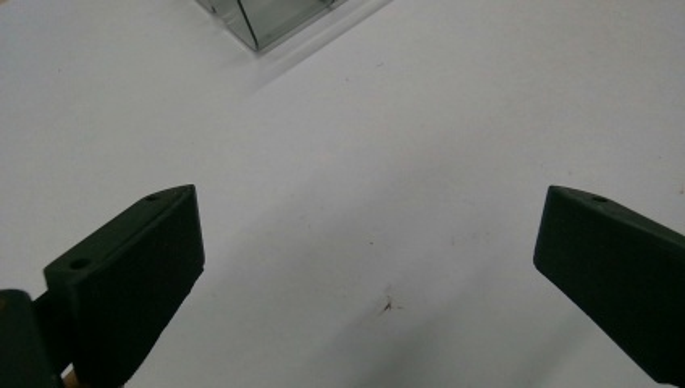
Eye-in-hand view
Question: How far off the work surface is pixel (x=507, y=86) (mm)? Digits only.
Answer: 0

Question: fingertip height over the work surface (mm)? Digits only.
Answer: 51

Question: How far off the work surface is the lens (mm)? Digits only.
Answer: 151

